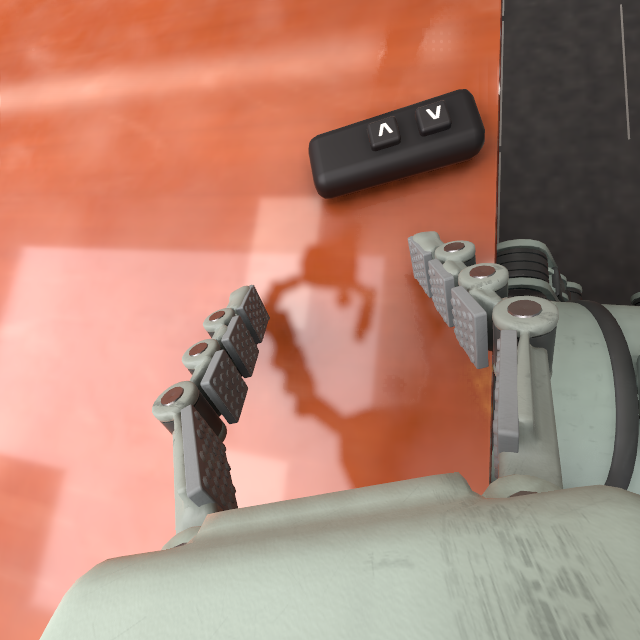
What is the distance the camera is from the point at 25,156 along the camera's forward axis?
264mm

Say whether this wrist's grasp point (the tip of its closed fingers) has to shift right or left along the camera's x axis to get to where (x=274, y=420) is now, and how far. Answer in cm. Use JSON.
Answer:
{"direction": "left", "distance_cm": 3.2}

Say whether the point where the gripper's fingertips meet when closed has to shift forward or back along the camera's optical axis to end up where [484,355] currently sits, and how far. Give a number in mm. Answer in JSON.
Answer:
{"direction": "back", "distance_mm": 53}

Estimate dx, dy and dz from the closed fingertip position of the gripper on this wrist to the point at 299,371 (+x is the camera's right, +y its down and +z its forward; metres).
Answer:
(-0.019, 0.042, 0.025)

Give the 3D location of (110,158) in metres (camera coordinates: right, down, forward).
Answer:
(-0.164, -0.126, 0.241)

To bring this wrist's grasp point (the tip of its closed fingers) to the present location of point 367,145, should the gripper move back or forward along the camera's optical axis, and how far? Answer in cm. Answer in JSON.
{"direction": "forward", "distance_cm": 2.1}

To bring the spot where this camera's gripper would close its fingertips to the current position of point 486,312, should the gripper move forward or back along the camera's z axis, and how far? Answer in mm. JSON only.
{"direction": "back", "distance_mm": 54}

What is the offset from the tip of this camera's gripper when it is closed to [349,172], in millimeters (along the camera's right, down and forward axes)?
(9, -68, 22)

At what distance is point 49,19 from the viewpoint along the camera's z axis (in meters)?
0.297

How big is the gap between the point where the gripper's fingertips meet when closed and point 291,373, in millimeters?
55

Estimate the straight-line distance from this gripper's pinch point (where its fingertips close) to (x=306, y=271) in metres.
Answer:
0.042

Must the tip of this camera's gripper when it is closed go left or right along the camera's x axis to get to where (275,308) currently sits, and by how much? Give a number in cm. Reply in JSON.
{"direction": "left", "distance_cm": 3.4}

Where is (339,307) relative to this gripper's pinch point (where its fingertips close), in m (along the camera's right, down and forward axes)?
(0.004, 0.006, 0.027)

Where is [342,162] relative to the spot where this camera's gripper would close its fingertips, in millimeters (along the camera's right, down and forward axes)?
(5, -74, 22)

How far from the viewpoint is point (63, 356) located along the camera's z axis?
0.698 feet

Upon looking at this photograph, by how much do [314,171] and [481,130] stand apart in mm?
89

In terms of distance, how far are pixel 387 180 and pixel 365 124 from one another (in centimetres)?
3.3

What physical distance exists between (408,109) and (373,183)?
4.2 centimetres

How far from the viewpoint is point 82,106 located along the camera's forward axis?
261 mm

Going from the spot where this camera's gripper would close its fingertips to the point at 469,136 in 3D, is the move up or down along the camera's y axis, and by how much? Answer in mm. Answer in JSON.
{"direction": "up", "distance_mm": 81}
